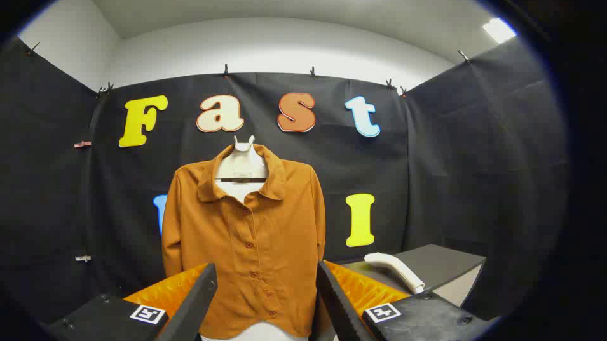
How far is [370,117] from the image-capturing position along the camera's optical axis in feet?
3.77

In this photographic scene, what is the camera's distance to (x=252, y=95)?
3.355ft

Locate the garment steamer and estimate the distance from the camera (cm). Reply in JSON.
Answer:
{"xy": [396, 269], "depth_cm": 47.2}

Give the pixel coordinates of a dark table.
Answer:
(445, 258)

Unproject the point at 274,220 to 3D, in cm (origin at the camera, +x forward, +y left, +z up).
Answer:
(50.6, 7.1, -14.5)

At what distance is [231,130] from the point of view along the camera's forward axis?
3.127 ft

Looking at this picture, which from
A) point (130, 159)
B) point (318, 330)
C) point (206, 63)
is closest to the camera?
point (318, 330)

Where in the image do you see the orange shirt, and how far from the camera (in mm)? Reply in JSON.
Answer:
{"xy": [245, 245], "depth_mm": 469}

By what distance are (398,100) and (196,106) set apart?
126.5 centimetres

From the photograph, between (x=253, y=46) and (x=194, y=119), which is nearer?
(x=194, y=119)

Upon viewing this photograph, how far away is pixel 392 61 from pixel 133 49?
2048mm

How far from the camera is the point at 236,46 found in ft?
3.58

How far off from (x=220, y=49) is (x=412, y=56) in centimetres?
161.7

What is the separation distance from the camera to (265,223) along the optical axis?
499 mm

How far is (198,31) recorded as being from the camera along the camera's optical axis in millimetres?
1054

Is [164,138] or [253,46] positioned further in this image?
[253,46]

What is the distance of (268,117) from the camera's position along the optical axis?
3.303ft

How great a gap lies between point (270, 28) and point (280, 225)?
152.6cm

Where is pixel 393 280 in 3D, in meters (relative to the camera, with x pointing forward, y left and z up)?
(0.456, -0.262, -0.334)

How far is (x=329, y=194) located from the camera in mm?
1015
